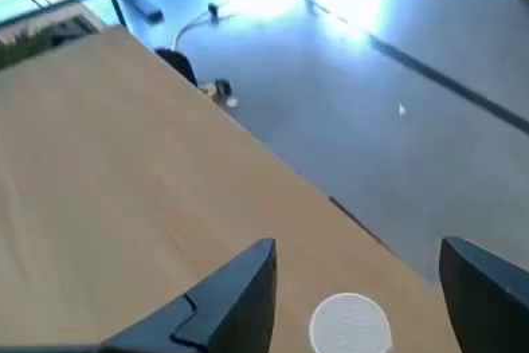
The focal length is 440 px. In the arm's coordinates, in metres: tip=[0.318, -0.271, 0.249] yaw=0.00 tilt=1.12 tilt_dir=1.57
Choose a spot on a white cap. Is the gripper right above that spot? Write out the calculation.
White cap: at (349, 326)
Where the gripper would land: (358, 328)
Error right in the picture ≈ -0.003 m
Error up in the picture ≈ 0.001 m
Picture right, in the arm's axes = (cos(yaw), sin(yaw)) = (cos(0.00), sin(0.00)) = (1.000, 0.000)
Picture up, in the arm's axes = (-sin(yaw), cos(yaw)) = (0.000, 1.000)
Move = error right · picture right + error up · picture up = -0.003 · (1.000, 0.000) + 0.001 · (0.000, 1.000) = (-0.003, 0.001) m
Target = tip + move = (0.318, -0.271) + (-0.003, 0.001) = (0.315, -0.270) m
Length of the move = √((-0.003)² + 0.001²) = 0.003 m
Lined up (within 0.02 m)? 0.003 < 0.02, so yes
